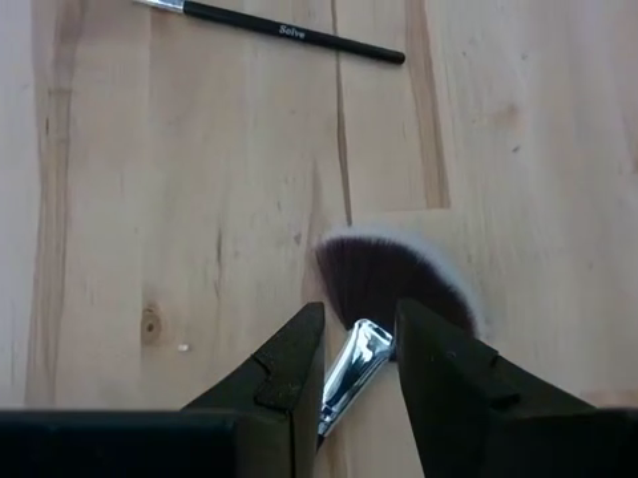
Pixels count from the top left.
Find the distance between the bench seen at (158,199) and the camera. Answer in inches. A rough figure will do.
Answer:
Close to 7 inches.
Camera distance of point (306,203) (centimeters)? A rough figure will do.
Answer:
Estimated at 18 centimeters.
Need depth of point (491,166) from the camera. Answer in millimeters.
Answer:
The depth is 188 millimeters.
